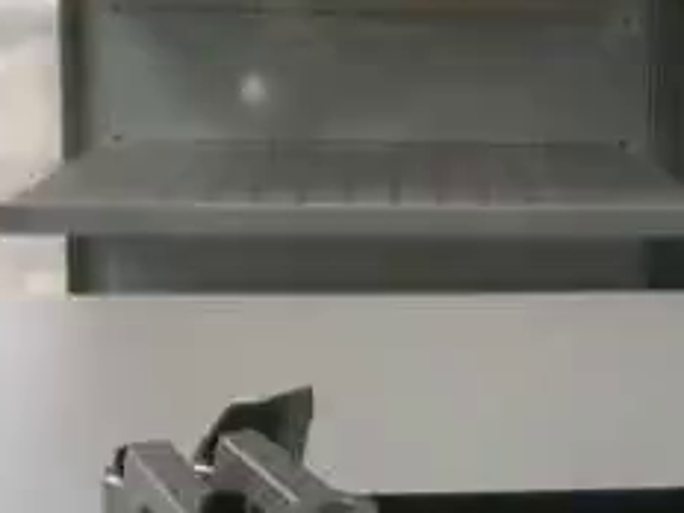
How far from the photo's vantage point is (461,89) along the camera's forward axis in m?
1.525

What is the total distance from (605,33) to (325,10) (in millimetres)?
439

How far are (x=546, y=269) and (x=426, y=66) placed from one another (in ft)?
1.243

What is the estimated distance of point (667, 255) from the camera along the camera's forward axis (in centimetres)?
151.4

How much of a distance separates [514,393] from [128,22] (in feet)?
3.909

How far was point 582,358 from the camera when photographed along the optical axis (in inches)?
21.79

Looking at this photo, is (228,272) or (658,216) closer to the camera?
(658,216)

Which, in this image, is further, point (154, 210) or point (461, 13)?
point (461, 13)

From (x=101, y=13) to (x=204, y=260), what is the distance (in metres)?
0.412

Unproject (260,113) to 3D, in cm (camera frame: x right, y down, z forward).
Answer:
(-12.2, -22.6, 156.2)

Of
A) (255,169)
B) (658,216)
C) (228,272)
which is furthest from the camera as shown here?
(228,272)

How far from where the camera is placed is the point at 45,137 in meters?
1.602

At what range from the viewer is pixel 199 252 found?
1.601m

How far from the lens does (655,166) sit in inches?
55.20

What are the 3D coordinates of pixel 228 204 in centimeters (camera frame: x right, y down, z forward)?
(-13.2, -6.4, 121.4)

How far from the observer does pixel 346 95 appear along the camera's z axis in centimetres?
154.3

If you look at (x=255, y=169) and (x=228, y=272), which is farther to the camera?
(x=228, y=272)

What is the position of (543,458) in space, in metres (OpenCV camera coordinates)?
(0.092, 0.091, 0.439)

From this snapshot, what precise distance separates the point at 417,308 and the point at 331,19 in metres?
0.956

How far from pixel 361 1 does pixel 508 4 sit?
228mm

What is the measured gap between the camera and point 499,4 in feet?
4.871

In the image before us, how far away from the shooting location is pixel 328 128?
1.561 meters

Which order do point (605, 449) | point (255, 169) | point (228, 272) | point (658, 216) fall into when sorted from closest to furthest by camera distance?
point (605, 449) → point (658, 216) → point (255, 169) → point (228, 272)
